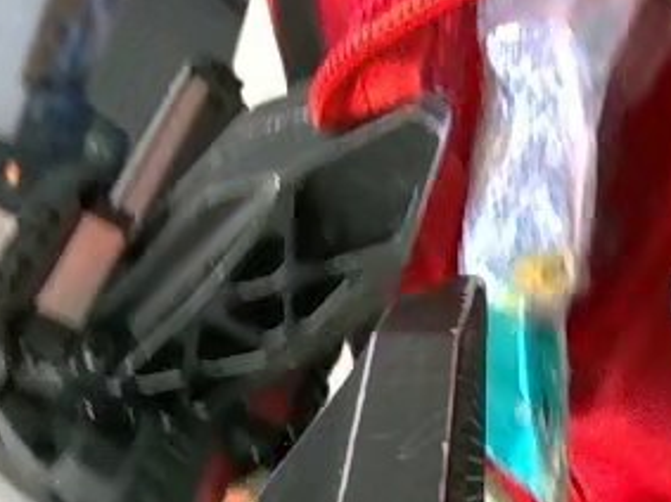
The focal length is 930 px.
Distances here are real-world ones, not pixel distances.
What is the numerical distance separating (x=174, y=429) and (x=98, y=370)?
0.014 m

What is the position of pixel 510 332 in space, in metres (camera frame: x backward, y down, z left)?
(-0.103, 0.009, -0.020)

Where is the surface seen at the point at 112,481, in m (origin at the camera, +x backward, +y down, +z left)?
(-0.145, 0.035, 0.033)

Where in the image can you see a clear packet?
(522, 138)

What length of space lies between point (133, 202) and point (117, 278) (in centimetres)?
1.8

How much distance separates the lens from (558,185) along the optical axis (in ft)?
0.321

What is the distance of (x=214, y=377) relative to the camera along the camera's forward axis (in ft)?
0.454

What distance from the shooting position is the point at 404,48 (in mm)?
109

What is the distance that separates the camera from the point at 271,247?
0.128 metres

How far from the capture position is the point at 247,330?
0.436 feet

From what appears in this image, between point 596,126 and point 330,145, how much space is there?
3.7 centimetres

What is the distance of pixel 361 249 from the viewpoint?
122 millimetres

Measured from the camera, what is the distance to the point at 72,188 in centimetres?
15.5

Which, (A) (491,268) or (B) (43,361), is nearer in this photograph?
(A) (491,268)

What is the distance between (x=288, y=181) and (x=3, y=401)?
5.9 centimetres

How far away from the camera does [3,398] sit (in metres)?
0.147
